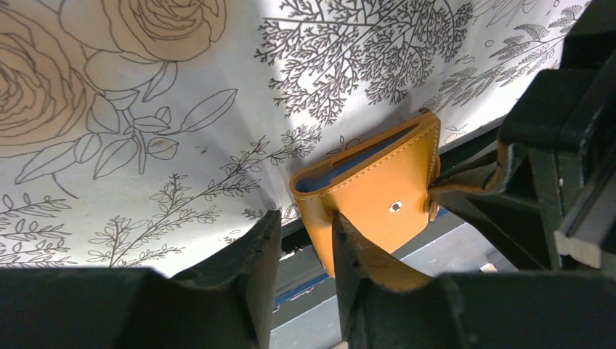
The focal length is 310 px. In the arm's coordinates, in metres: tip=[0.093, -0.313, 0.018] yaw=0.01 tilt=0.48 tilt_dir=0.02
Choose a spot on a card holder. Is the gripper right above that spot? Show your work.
Card holder: at (368, 183)
Going straight down, the gripper lands at: (304, 217)
Offset right in the image ≈ 0.030 m
Offset up in the image ≈ 0.014 m
Image right, in the arm's axes = (cos(yaw), sin(yaw)) = (cos(0.01), sin(0.01)) = (1.000, 0.010)
Image up, in the arm's axes = (-sin(yaw), cos(yaw)) = (-0.010, 1.000)
Move = offset right * image right + offset up * image up = 0.030 * (1.000, 0.010) + 0.014 * (-0.010, 1.000) = (0.030, 0.014) m
Target = tip + move = (0.093, -0.313) + (0.030, 0.014) = (0.123, -0.299) m
Length of the move = sqrt(0.030^2 + 0.014^2) = 0.033 m
Lined up (within 0.02 m)? 0.033 >= 0.02, so no
